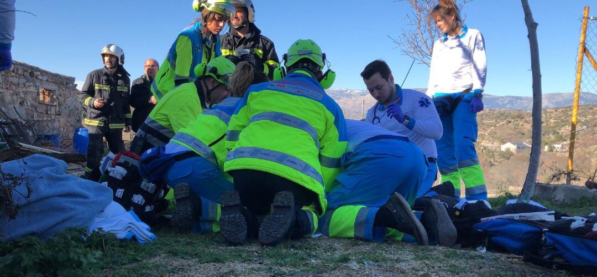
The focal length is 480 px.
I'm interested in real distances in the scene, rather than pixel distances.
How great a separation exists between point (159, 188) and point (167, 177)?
0.58 feet

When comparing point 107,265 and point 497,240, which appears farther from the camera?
point 497,240

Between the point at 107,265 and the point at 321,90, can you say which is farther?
the point at 321,90

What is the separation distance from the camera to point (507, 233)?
2.79m

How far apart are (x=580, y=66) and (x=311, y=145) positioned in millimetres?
5673

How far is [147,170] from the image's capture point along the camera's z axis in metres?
3.51

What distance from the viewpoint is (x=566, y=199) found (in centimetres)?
639

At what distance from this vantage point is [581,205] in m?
6.06

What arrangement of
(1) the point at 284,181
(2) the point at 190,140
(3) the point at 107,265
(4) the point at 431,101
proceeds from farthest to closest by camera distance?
1. (4) the point at 431,101
2. (2) the point at 190,140
3. (1) the point at 284,181
4. (3) the point at 107,265

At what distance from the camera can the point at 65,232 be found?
2275 millimetres

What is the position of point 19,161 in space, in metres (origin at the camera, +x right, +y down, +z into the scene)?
(-1.39, 0.11, 2.38)

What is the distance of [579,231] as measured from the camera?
90.2 inches

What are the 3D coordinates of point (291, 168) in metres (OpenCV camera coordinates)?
(-0.04, 0.17, 2.76)

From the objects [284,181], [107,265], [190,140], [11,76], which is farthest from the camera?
[11,76]

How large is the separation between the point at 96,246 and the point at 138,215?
1089mm

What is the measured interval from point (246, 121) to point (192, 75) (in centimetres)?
206

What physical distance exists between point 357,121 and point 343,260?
1564mm

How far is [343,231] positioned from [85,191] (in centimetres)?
154

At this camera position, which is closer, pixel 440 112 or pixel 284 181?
pixel 284 181

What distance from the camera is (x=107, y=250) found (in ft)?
7.72

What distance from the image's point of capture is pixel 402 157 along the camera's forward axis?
10.5 feet

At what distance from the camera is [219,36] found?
5270mm

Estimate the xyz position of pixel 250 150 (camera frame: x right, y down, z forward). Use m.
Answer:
(-0.28, 0.07, 2.83)
